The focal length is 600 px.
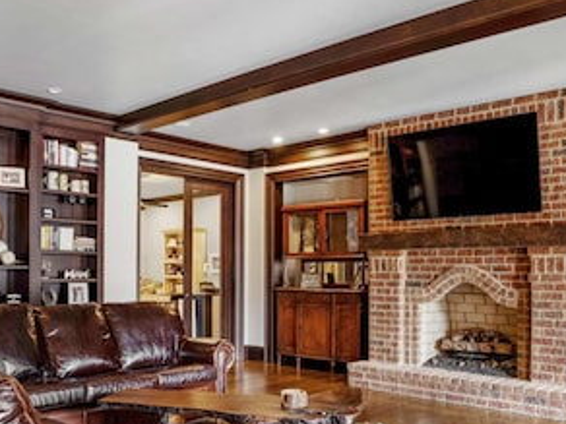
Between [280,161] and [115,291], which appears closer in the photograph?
[115,291]

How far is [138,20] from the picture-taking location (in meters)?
3.79

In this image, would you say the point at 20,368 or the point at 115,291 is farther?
the point at 115,291

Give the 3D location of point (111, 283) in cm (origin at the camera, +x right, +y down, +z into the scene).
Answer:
(-174, 74, 602)

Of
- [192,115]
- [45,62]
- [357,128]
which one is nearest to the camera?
[45,62]

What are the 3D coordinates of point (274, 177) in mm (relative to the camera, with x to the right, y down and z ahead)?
(-115, -424, 7658)

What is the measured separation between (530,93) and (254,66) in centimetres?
242

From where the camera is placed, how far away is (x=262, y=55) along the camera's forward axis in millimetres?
4372

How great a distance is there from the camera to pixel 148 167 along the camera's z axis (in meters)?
6.79

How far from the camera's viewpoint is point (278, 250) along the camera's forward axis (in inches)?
301

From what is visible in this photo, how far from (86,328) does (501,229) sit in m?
3.57

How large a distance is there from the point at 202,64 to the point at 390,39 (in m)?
1.49

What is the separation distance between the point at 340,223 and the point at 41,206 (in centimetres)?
338

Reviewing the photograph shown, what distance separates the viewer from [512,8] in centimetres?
331

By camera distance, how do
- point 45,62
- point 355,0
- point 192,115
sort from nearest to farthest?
point 355,0 < point 45,62 < point 192,115

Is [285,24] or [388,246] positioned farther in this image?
[388,246]

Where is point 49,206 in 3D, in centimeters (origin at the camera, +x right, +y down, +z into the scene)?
(-229, -4, 588)

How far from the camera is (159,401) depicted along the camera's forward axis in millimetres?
3262

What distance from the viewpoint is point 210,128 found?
259 inches

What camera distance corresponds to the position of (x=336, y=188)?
7474mm

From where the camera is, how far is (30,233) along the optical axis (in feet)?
17.8

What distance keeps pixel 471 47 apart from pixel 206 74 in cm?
199

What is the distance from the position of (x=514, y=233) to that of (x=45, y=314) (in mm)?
3894
